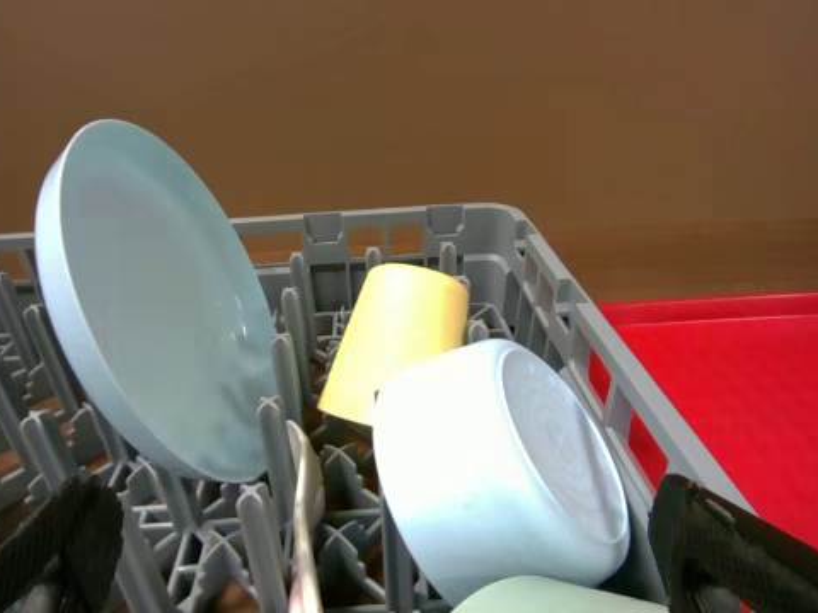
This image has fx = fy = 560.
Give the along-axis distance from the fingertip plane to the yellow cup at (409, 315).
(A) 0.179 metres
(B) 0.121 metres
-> (A)
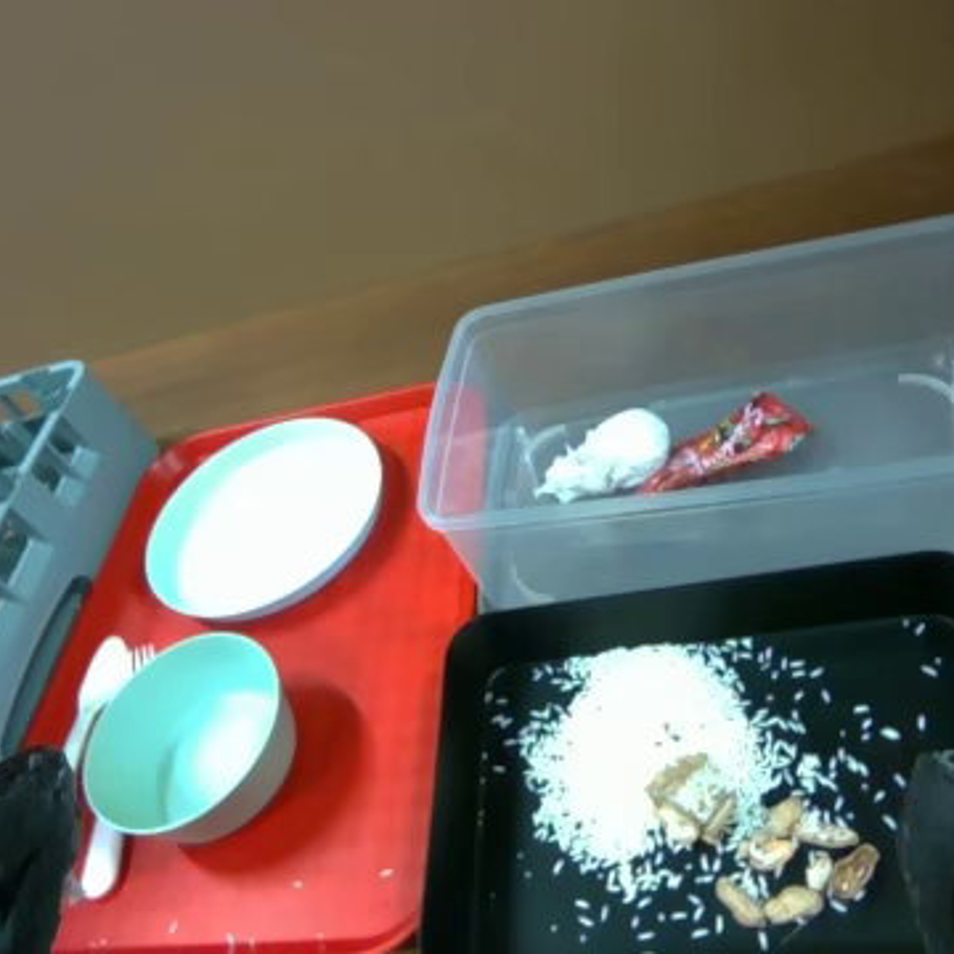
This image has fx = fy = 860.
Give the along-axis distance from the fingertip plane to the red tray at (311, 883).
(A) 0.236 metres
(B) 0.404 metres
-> (A)
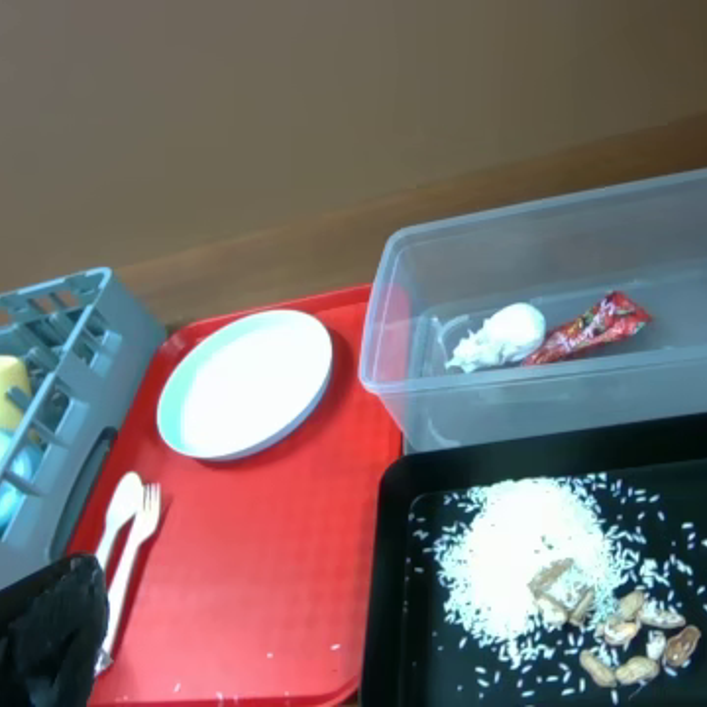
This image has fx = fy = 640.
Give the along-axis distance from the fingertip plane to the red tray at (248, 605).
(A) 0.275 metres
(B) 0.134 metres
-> (A)
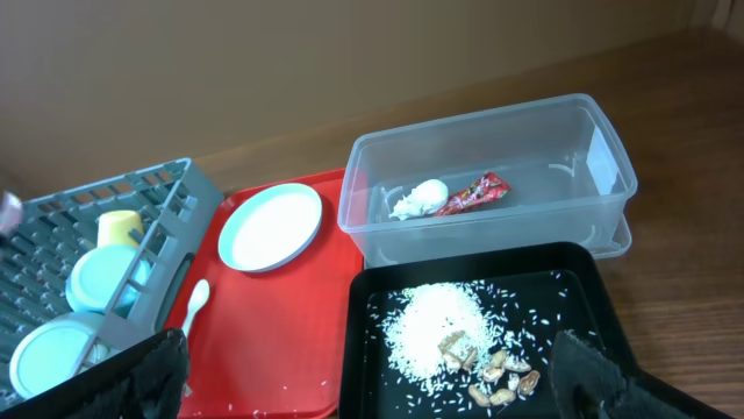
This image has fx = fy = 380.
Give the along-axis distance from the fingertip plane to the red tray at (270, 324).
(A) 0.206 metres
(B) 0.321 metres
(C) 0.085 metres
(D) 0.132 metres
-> (B)
